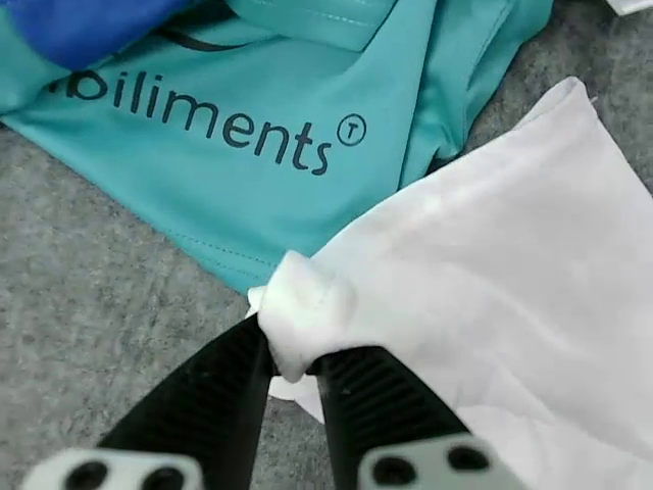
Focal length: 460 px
How far is point [231, 23] from point [309, 209], in meters?
Roughly 0.072 m

Quick one: depth of point [631, 148], in meters?
Roughly 0.185 m

Need depth of point [231, 23] from the camera. I need it in meters.
Roughly 0.157 m

